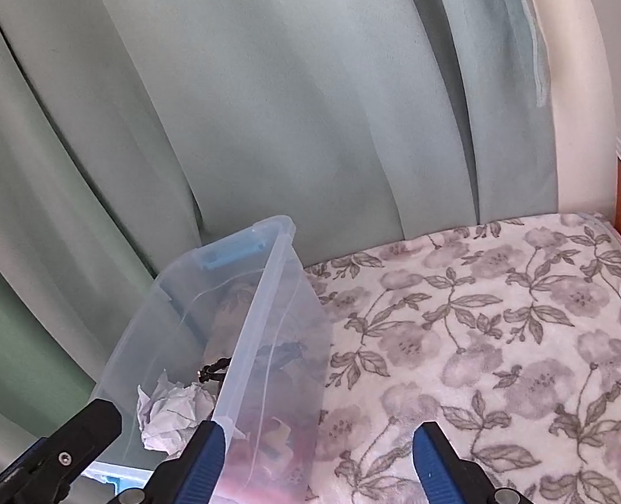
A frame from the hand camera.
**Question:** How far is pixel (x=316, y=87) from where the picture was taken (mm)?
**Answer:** 382

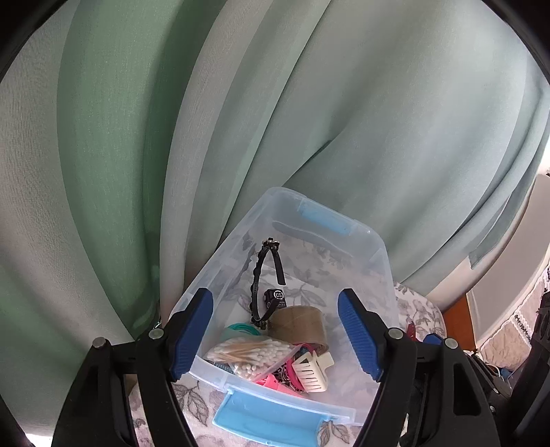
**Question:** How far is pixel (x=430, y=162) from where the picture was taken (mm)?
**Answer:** 300

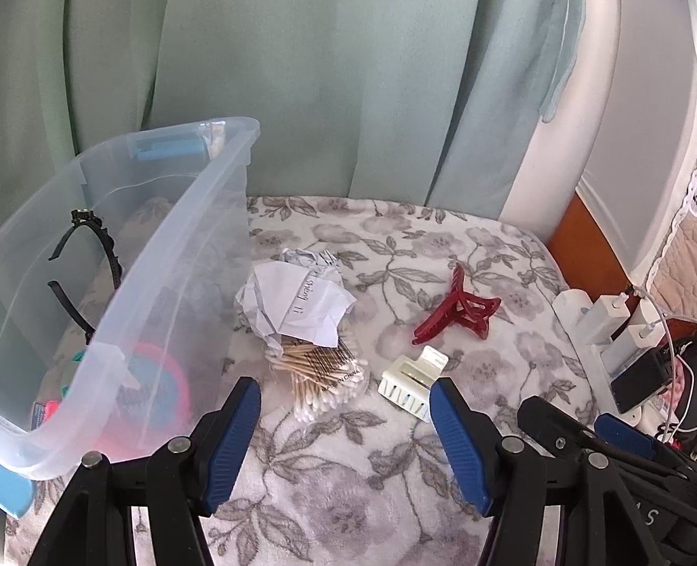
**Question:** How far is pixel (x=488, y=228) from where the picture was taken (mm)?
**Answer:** 443

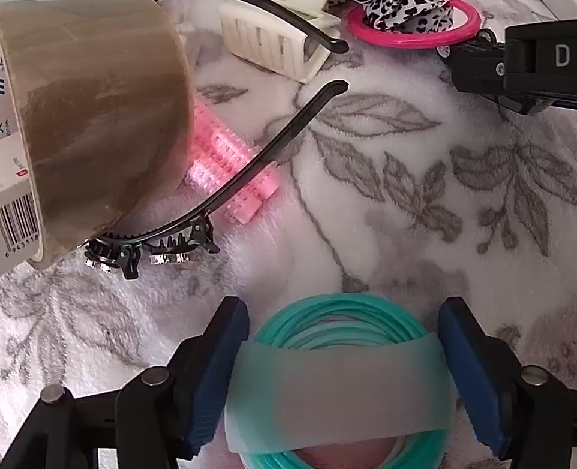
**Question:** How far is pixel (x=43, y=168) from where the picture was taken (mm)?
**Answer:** 71

